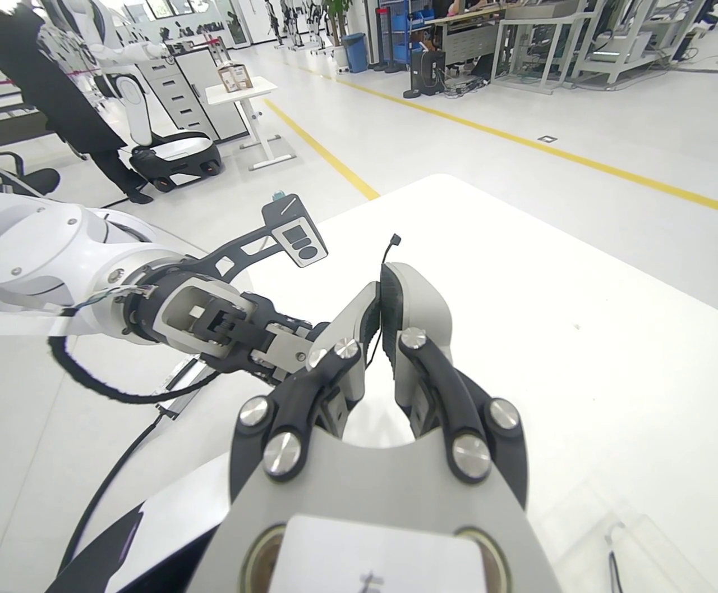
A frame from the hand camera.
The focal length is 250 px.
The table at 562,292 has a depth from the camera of 1.4 feet.
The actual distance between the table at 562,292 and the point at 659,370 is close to 0.5 feet.
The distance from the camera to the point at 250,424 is 0.2 feet.
